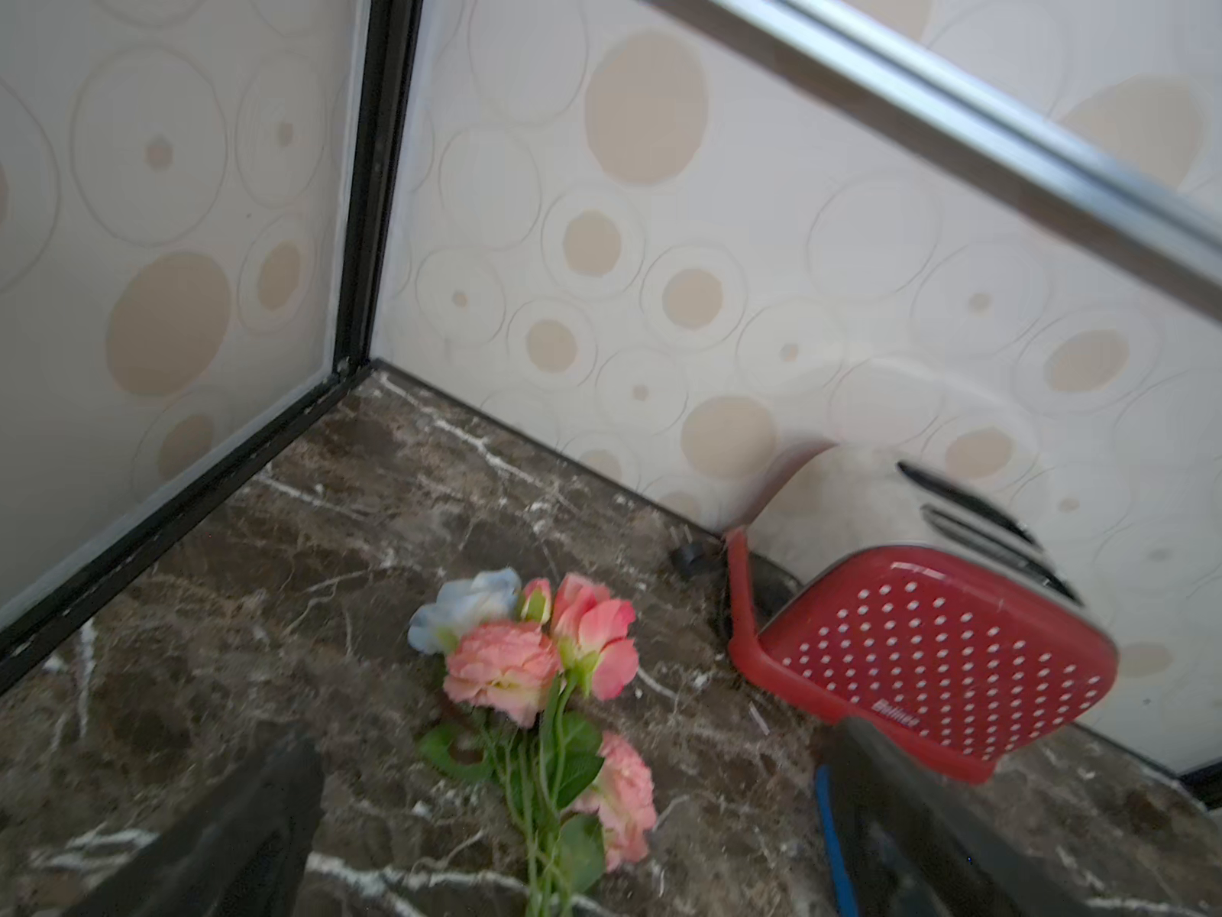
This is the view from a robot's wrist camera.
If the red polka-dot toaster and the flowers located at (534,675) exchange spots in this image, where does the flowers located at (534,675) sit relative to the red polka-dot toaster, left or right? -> right
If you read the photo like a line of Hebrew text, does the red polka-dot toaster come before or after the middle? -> before
